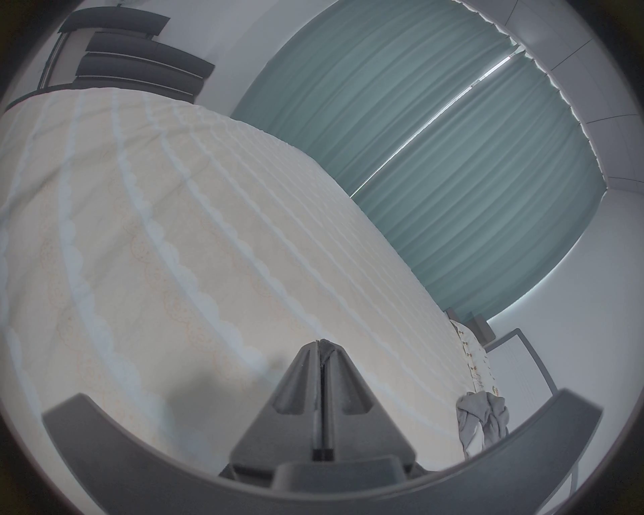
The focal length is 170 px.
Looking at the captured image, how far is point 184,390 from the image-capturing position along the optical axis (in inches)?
2.97

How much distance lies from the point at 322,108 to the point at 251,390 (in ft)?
5.70

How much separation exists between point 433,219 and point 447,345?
0.91 m

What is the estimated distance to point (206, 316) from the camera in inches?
4.66

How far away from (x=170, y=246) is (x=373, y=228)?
933 mm

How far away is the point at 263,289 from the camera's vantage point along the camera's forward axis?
178 millimetres

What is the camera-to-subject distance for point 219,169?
9.77 inches

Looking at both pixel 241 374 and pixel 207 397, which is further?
pixel 241 374

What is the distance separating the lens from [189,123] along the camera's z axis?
0.25 meters

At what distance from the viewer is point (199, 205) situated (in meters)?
0.18

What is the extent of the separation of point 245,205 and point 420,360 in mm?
480

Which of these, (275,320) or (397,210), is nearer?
(275,320)

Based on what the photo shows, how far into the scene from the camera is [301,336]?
0.570 ft

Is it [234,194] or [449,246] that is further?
[449,246]

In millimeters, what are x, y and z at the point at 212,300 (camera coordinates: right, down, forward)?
(-92, 36, 130)

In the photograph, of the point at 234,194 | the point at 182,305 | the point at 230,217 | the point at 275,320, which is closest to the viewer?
the point at 182,305

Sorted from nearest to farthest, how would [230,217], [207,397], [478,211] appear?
[207,397] → [230,217] → [478,211]

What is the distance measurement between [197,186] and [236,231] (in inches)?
3.39

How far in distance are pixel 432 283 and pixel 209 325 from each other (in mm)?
1592

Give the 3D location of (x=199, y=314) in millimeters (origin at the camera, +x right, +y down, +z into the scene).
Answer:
(-95, 44, 115)

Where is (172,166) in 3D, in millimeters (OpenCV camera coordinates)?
(-201, -123, 173)

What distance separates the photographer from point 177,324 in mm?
98

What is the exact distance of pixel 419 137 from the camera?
1.02m
